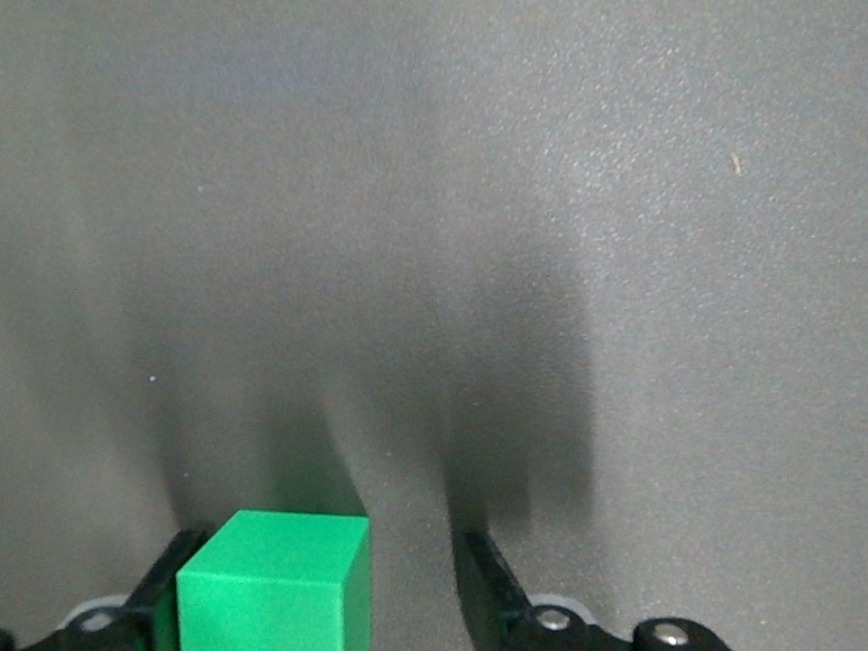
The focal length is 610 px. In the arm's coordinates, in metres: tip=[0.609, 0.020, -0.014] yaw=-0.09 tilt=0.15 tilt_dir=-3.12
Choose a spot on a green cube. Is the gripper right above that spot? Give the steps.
Green cube: pixel (273, 622)
Going straight down, the gripper lands at: (336, 582)
Error right in the image: about -0.003 m
Error up in the image: about 0.013 m (as if seen from straight overhead; perspective puts the point's pixel below the landing spot)
Image right, in the arm's axes = (cos(yaw), sin(yaw)) = (cos(-0.09), sin(-0.09)) = (0.996, -0.090)
Image up, in the arm's axes = (-sin(yaw), cos(yaw)) = (0.090, 0.996)
Move = error right * image right + error up * image up = -0.003 * (0.996, -0.090) + 0.013 * (0.090, 0.996) = (-0.002, 0.013) m
Target = tip + move = (0.609, 0.020) + (-0.002, 0.013) = (0.607, 0.033) m
Length of the move = sqrt((-0.002)^2 + 0.013^2) = 0.013 m
Lined up (within 0.02 m)? 0.013 < 0.02, so yes
